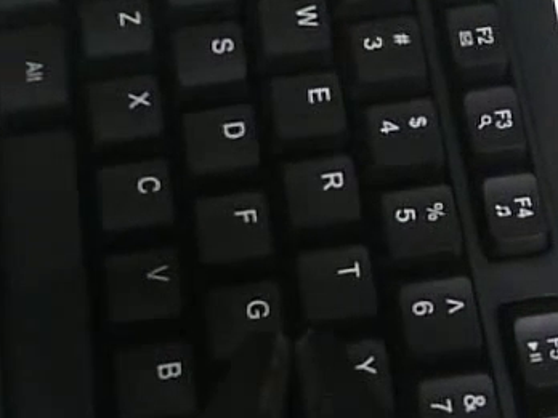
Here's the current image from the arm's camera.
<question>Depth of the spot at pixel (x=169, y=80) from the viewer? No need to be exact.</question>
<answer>17 cm from the camera.</answer>
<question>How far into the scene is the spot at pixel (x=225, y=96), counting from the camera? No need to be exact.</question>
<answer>Estimated at 16 cm.</answer>
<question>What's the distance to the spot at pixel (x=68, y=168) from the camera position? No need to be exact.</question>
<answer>Somewhere near 16 cm.</answer>
